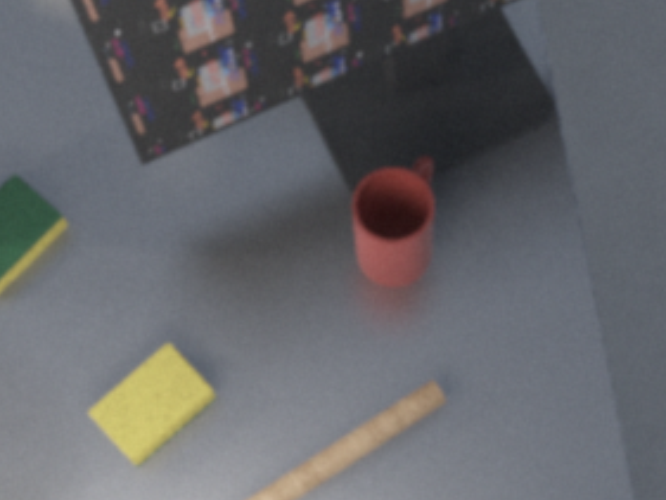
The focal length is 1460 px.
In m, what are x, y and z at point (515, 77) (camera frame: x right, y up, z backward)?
(0.180, 0.169, -1.445)

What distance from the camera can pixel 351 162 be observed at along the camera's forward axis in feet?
4.665

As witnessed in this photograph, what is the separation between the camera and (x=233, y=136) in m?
1.449

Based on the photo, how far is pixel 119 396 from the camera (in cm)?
133.0

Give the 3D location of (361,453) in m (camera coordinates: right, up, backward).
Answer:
(0.026, -0.184, -1.311)

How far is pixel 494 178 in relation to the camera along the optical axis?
141.9 cm

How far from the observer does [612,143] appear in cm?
230.3

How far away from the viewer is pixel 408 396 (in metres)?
1.325

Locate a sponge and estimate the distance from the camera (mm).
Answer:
(152,404), 1326 mm

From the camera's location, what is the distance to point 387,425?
131.3cm

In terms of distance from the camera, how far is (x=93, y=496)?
1.330 metres
